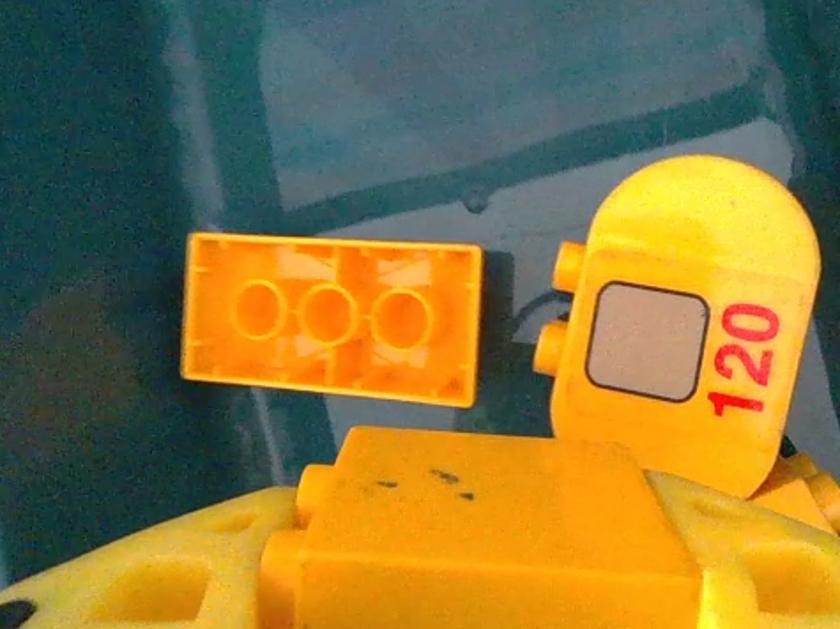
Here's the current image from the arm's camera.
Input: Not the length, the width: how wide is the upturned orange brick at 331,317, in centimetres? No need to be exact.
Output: Approximately 3 cm
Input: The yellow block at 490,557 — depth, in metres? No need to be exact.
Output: Approximately 0.07 m
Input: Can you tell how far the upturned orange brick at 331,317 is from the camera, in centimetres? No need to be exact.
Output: Approximately 14 cm
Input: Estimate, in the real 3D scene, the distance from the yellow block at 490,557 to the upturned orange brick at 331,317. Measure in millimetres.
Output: Approximately 86 mm
